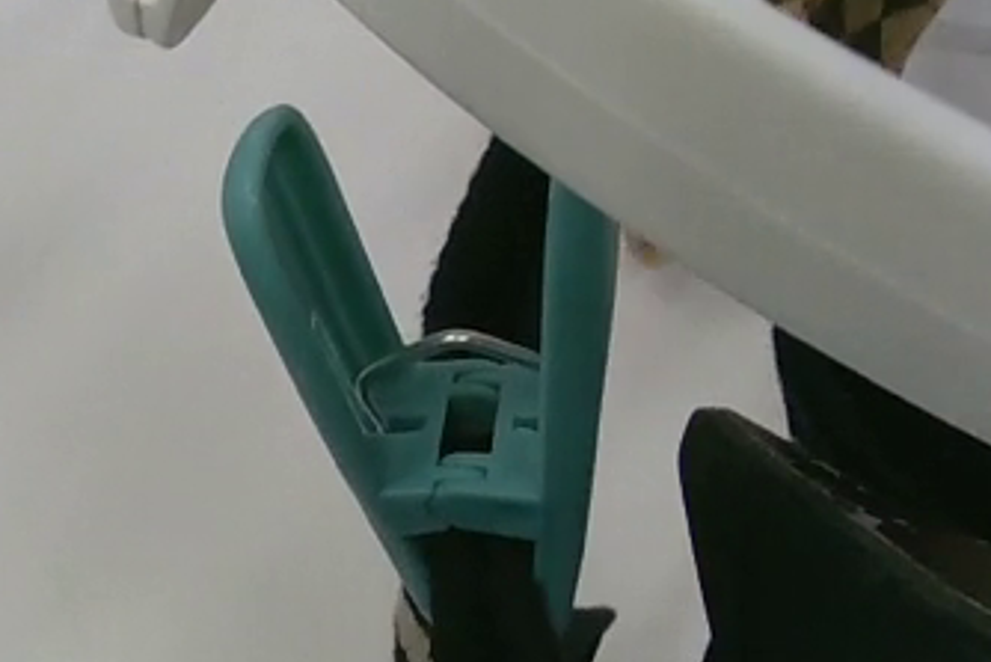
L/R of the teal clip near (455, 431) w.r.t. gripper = right
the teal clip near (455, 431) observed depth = 13 centimetres
